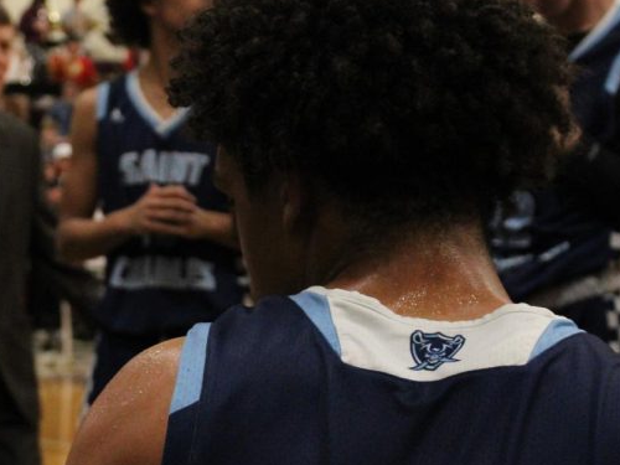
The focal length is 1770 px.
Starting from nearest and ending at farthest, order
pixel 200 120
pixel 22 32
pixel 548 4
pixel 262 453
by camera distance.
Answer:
pixel 262 453 < pixel 200 120 < pixel 548 4 < pixel 22 32

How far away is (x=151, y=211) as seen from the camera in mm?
3925

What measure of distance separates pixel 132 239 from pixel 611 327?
3.62 feet

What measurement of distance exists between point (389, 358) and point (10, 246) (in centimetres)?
354

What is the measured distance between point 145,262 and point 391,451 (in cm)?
272

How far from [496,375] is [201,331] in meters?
0.23

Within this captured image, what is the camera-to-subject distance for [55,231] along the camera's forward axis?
5059 mm

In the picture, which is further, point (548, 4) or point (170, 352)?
point (548, 4)

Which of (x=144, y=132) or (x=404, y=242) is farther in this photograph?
(x=144, y=132)

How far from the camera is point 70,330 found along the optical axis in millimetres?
13606

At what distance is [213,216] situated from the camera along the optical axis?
12.9ft

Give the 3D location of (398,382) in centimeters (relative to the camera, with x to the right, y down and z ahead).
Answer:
(7, 12, 136)

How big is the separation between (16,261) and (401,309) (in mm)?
3479

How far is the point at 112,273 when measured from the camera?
13.5 ft

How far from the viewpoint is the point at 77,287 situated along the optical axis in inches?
202

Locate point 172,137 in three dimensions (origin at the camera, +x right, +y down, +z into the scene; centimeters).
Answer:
(-32, -22, 407)

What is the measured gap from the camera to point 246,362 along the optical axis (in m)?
1.37

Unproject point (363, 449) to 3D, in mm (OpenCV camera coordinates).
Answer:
(41, 163, 1332)

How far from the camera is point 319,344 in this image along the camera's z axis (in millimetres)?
1390

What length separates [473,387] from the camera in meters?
1.37

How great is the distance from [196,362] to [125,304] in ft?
8.78

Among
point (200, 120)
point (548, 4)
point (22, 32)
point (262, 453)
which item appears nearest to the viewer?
point (262, 453)
